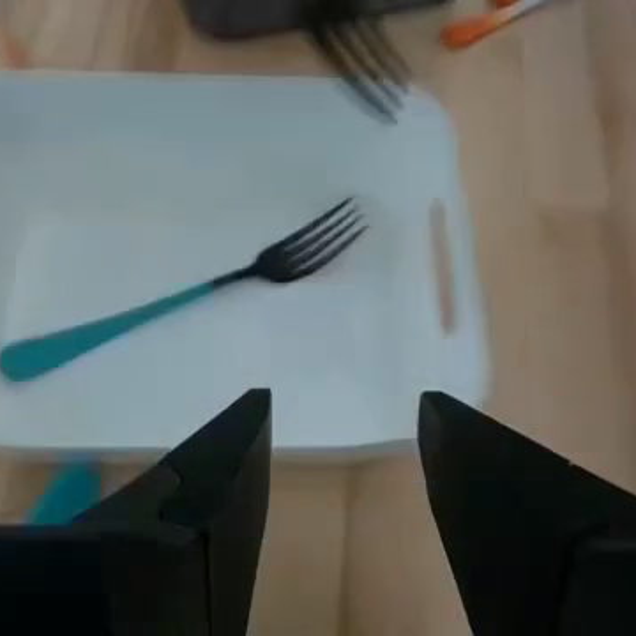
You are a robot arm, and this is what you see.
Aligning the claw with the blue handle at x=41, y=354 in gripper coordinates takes 12 centimeters to the left and 4 centimeters down.
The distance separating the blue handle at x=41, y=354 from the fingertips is 18 centimeters.
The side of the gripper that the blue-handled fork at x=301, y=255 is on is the left.
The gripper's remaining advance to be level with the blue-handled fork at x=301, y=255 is 17 centimeters.
